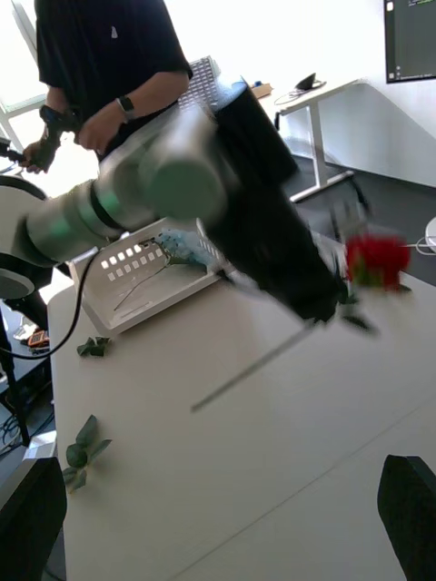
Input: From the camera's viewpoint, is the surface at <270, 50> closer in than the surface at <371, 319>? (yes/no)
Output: no
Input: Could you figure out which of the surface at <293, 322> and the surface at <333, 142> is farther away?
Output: surface at <333, 142>
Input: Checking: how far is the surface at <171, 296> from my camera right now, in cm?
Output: 81
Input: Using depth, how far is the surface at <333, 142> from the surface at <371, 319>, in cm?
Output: 283
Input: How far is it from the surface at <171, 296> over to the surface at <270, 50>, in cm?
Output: 326
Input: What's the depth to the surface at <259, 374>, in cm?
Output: 61
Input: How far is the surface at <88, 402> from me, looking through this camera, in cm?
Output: 68
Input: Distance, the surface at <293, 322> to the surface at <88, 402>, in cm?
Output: 42
